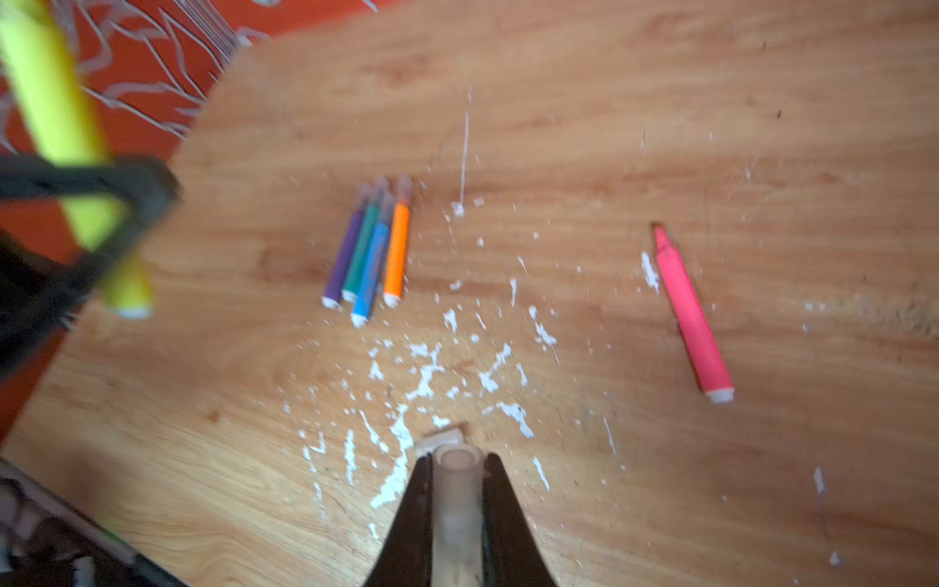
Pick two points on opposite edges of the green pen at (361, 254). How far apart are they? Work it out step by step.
Actual span ~ 13.8 cm
Opposite edges: (347, 301), (384, 177)
Span in the image = sqrt((384 - 347)**2 + (301 - 177)**2) = 129 px
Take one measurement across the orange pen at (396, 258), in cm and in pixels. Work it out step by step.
Actual span ~ 13.9 cm
Opposite edges: (391, 307), (405, 175)
Span in the image = sqrt((405 - 391)**2 + (307 - 175)**2) = 133 px
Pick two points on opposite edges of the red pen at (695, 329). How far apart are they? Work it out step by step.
Actual span ~ 12.4 cm
Opposite edges: (654, 223), (723, 402)
Span in the image = sqrt((723 - 654)**2 + (402 - 223)**2) = 192 px
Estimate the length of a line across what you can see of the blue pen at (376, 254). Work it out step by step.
Actual span ~ 13.5 cm
Opposite edges: (358, 327), (392, 194)
Span in the image = sqrt((392 - 358)**2 + (327 - 194)**2) = 137 px
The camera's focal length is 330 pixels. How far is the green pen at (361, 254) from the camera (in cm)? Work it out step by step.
Distance from the camera = focal length * actual span / span in the image = 330 * 13.8 / 129 = 35.3 cm
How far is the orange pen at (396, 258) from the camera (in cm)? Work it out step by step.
Distance from the camera = focal length * actual span / span in the image = 330 * 13.9 / 133 = 34.5 cm
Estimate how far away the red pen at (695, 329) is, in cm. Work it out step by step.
Distance from the camera = focal length * actual span / span in the image = 330 * 12.4 / 192 = 21.3 cm
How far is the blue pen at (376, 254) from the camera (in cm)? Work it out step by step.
Distance from the camera = focal length * actual span / span in the image = 330 * 13.5 / 137 = 32.5 cm
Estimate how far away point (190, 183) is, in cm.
51.9
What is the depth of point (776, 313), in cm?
21.3
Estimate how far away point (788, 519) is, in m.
0.177
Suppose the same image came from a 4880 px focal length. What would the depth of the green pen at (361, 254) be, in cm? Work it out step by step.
Distance from the camera = focal length * actual span / span in the image = 4880 * 13.8 / 129 = 522.0 cm
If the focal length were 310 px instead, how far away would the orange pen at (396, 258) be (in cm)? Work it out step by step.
Distance from the camera = focal length * actual span / span in the image = 310 * 13.9 / 133 = 32.4 cm
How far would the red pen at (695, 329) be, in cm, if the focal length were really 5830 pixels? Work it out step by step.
Distance from the camera = focal length * actual span / span in the image = 5830 * 12.4 / 192 = 376.5 cm
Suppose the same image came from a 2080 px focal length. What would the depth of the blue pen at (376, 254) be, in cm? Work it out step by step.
Distance from the camera = focal length * actual span / span in the image = 2080 * 13.5 / 137 = 205.0 cm
